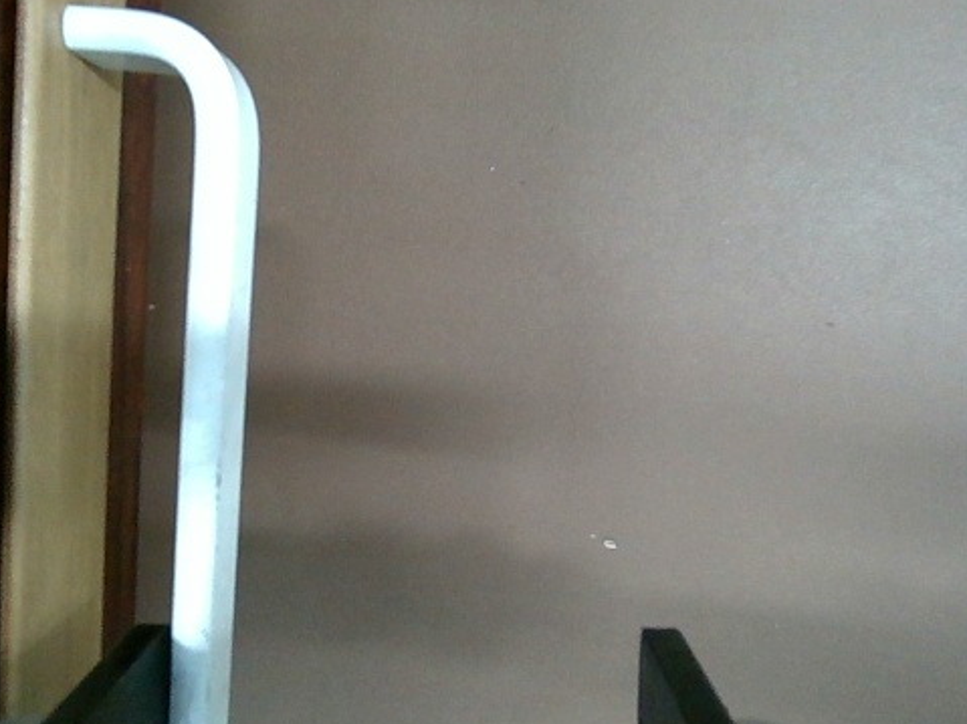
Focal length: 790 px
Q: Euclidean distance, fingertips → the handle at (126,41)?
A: Measured at the fingertips, my distance to the handle at (126,41) is 133 millimeters.
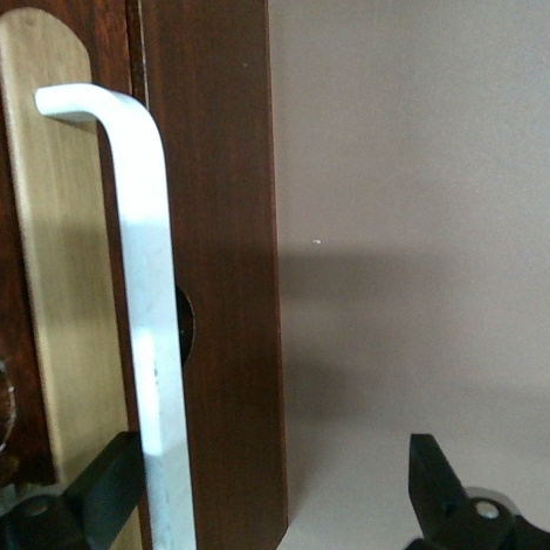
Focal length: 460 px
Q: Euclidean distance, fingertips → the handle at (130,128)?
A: Measured at the fingertips, my distance to the handle at (130,128) is 119 millimeters.
